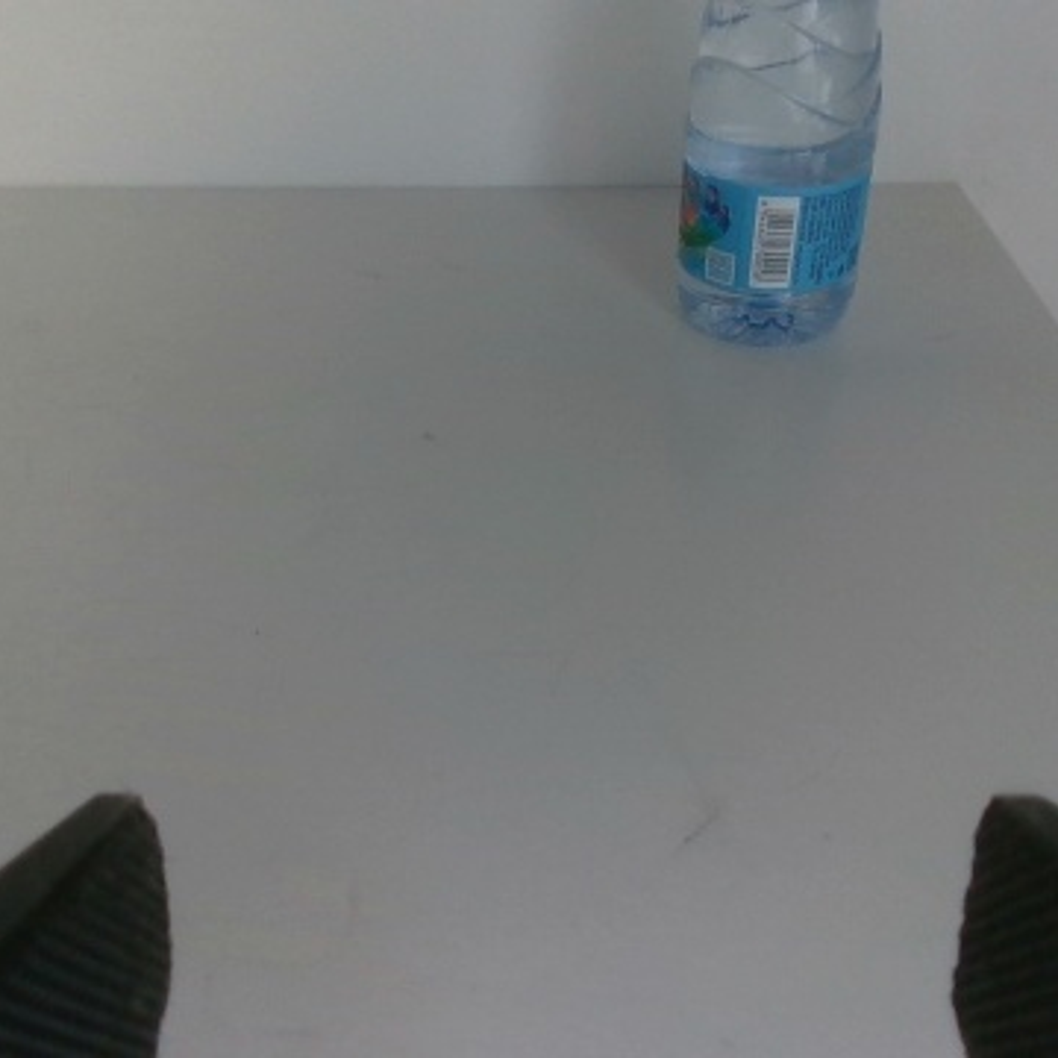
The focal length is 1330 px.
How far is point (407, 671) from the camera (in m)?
0.349
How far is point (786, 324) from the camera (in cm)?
47.8
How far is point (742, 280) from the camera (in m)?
0.463
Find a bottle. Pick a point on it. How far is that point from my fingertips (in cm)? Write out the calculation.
Where the fingertips would meet: at (573, 881), depth: about 11.9 cm
Bottle: at (783, 77), depth: about 42.6 cm
Ahead = object depth - fingertip depth = 42.6 - 11.9 = 30.7 cm
Right of the fingertips: about 8.4 cm
Down from the fingertips: about -17.5 cm
Total distance = sqrt(ahead^2 + right^2 + down^2) = sqrt(30.7^2 + 8.4^2 + (-17.5)^2) = 36.3 cm
